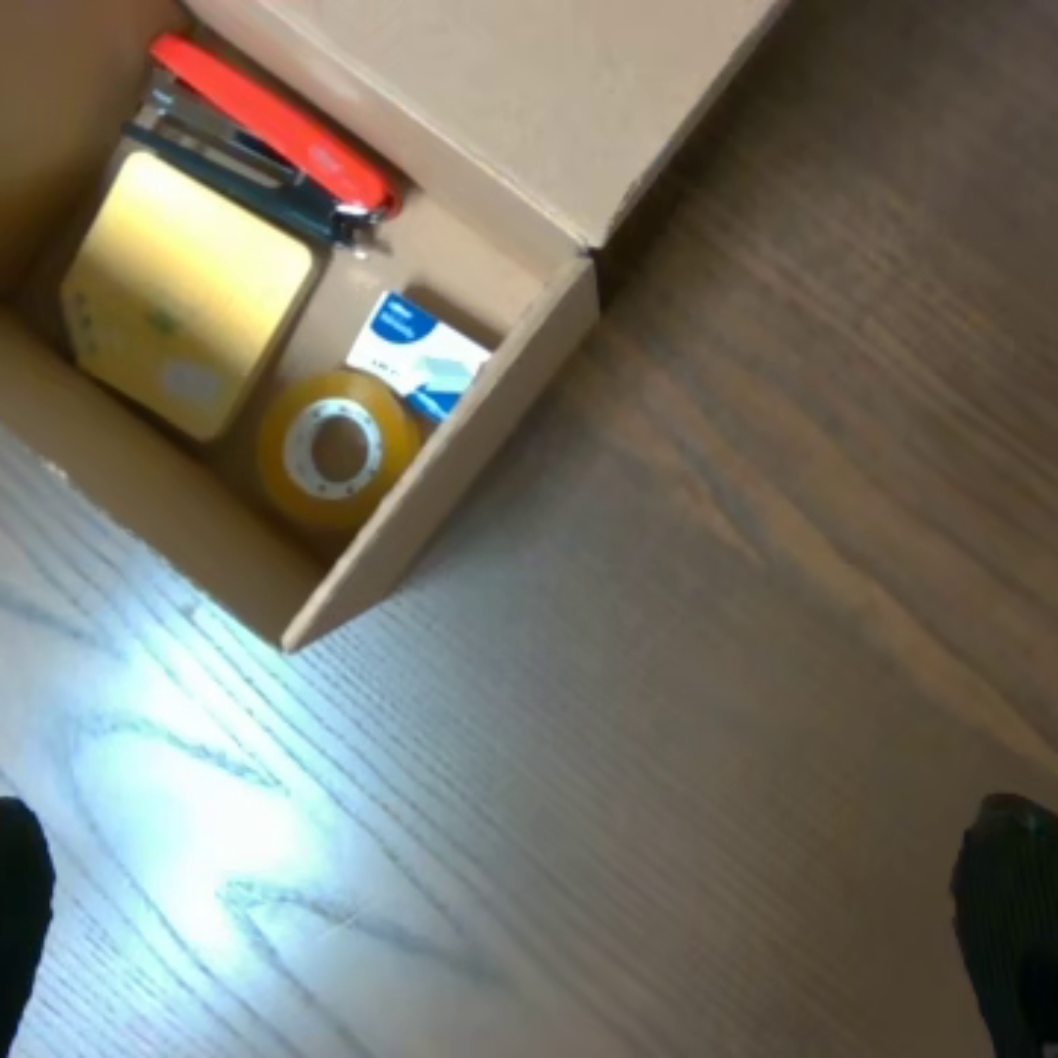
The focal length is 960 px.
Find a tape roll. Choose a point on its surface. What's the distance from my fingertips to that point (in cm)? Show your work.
Where the fingertips would meet: pixel (486, 875), depth ≈ 9.5 cm
Tape roll: pixel (351, 401), depth ≈ 33.5 cm
Ahead = object depth − fingertip depth = 33.5 − 9.5 = 24.0 cm
Right of the fingertips ≈ -4.8 cm
Down from the fingertips ≈ -7.8 cm
Total distance = √(ahead² + right² + down²) = √(24.0² + (-4.8)² + (-7.8)²) = 25.7 cm
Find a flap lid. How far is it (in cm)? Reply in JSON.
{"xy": [565, 86], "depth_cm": 23.5}
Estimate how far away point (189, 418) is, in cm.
34.6
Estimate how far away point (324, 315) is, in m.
0.35
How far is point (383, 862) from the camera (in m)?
0.36
